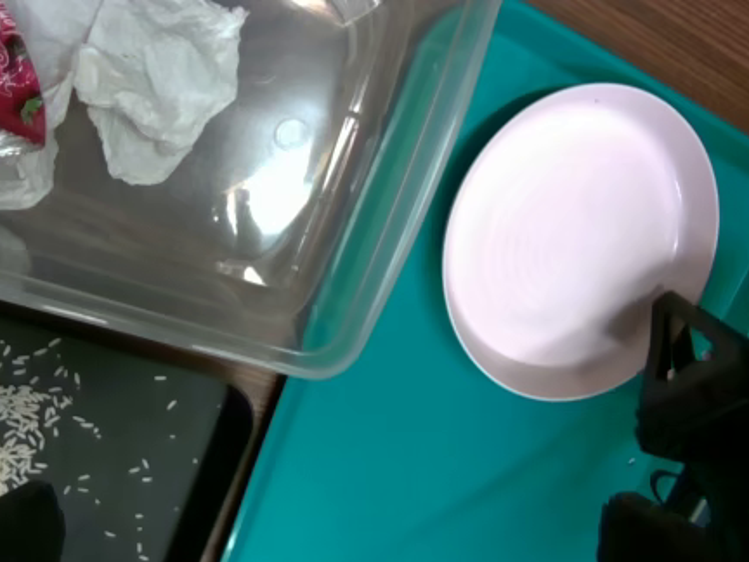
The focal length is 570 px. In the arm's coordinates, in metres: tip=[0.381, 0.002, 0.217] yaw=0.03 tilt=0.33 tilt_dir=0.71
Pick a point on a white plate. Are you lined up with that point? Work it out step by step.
White plate: at (583, 226)
Where the gripper would land: (223, 278)
Gap right in the image ≈ 0.220 m
Gap up in the image ≈ 0.024 m
Image right, in the arm's axes = (cos(yaw), sin(yaw)) = (cos(0.03), sin(0.03)) = (1.000, 0.030)
Image up, in the arm's axes = (-sin(yaw), cos(yaw)) = (-0.030, 1.000)
Move = gap right × image right + gap up × image up = 0.220 × (1.000, 0.030) + 0.024 × (-0.030, 1.000) = (0.219, 0.031) m
New position = tip + move = (0.381, 0.002) + (0.219, 0.031) = (0.600, 0.033) m
Distance to move = √(0.219² + 0.031²) = 0.221 m
Lined up (within 0.02 m)? 0.221 ≥ 0.02, so no
